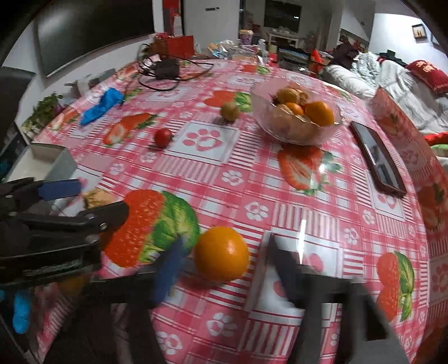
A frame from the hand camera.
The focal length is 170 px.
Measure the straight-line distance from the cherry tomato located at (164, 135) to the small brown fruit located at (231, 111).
Roughly 8.9 centimetres
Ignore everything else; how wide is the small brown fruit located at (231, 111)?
Roughly 2.5 centimetres
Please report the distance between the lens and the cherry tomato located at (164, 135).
Roughly 17.5 centimetres
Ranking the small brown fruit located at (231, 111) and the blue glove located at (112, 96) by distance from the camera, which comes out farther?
The blue glove
